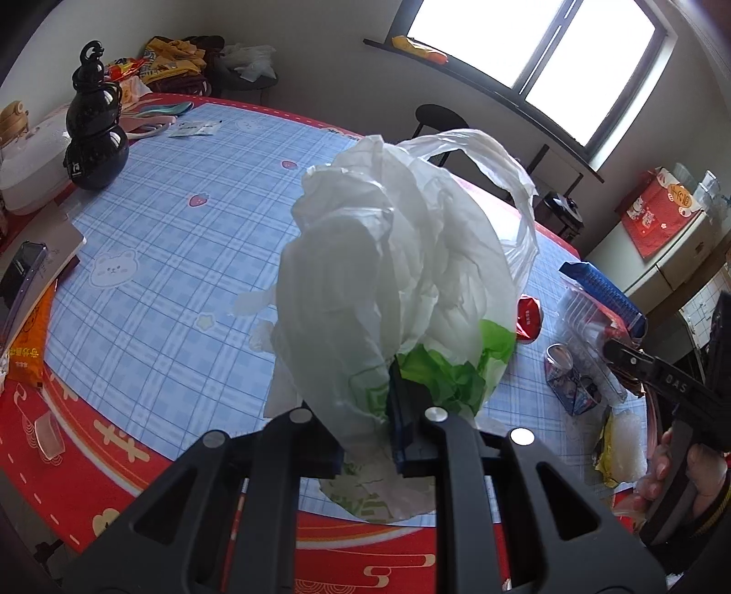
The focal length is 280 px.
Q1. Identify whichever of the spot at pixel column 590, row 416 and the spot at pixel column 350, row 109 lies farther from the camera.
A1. The spot at pixel column 350, row 109 is further away.

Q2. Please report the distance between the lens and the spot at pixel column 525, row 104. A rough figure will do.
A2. It's roughly 1070mm from the lens.

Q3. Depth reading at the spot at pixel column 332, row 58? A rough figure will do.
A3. 899mm from the camera.

